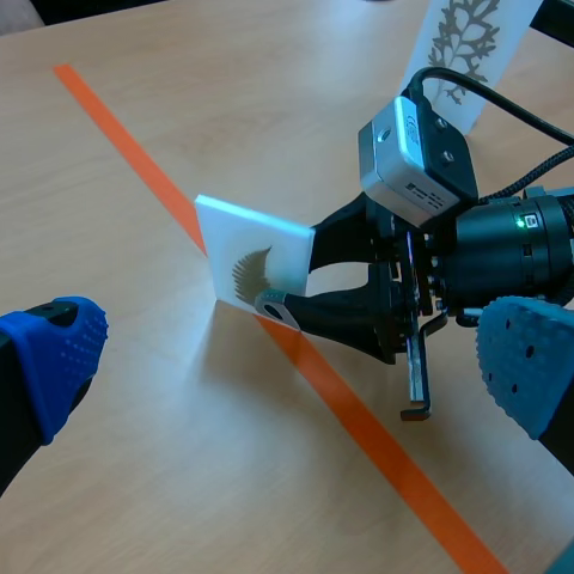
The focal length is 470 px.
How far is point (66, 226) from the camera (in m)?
0.372
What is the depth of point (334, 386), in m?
0.304
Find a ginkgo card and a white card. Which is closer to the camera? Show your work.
Ginkgo card: at (257, 251), depth ≈ 26.3 cm
White card: at (468, 36), depth ≈ 43.0 cm
Compare the depths: 26.3 < 43.0
Closer to the camera: ginkgo card
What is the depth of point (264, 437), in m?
0.282
